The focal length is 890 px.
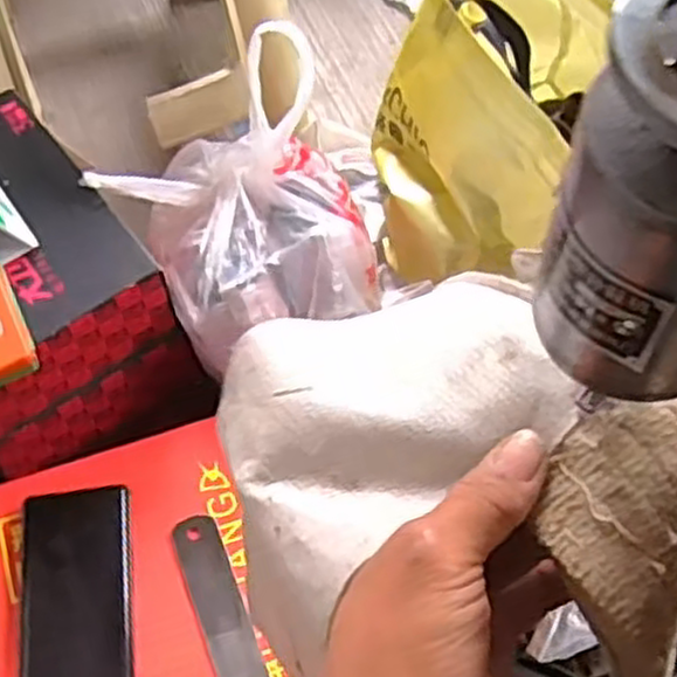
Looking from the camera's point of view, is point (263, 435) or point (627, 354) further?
point (263, 435)

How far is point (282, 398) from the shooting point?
13.29 inches

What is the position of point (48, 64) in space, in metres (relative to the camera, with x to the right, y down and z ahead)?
(-0.299, -0.282, 0.919)

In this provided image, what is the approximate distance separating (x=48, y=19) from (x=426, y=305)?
754mm

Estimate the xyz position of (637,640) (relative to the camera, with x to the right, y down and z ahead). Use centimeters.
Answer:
(9.5, 9.6, 28.3)

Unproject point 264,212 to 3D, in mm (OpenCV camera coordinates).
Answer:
(-53, -91, 644)

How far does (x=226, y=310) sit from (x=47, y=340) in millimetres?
118

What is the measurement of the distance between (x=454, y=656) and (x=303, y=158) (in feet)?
1.544

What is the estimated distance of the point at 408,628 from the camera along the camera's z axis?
0.257m

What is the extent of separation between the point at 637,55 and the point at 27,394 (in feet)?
1.651

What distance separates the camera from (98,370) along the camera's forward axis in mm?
630

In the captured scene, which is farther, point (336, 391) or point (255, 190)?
point (255, 190)

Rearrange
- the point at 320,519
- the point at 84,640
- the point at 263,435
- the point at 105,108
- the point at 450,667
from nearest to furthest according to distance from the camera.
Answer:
the point at 450,667
the point at 320,519
the point at 263,435
the point at 84,640
the point at 105,108

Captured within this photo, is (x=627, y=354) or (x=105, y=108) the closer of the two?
(x=627, y=354)

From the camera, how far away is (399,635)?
257mm

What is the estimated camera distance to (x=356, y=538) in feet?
0.967

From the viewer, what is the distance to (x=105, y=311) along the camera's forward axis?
1.920 feet

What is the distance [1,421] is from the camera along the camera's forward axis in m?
0.589

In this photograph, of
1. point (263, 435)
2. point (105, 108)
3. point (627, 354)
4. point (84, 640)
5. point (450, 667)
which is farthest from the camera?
point (105, 108)

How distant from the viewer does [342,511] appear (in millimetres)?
306

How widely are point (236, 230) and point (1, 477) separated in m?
0.245

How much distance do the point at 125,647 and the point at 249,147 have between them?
348mm

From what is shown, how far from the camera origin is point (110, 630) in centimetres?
57.2
